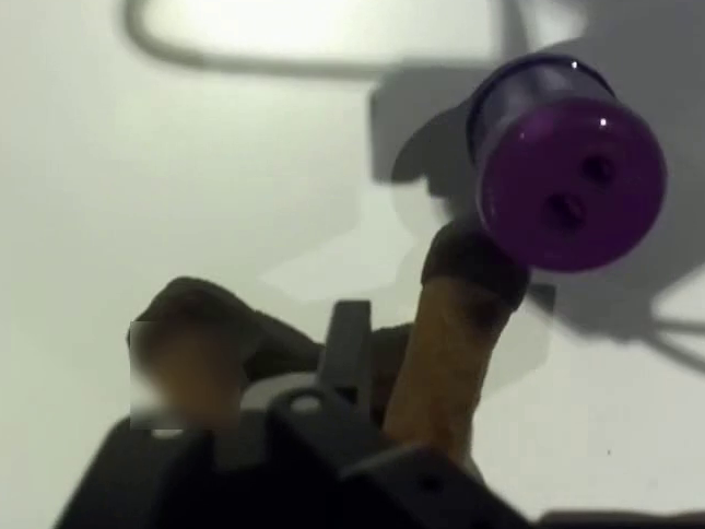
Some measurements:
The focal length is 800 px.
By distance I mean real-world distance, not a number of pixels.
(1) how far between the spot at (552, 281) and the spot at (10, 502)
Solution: 217 millimeters
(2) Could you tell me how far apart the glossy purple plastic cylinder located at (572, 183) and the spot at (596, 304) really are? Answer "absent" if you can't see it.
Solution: 91 millimeters
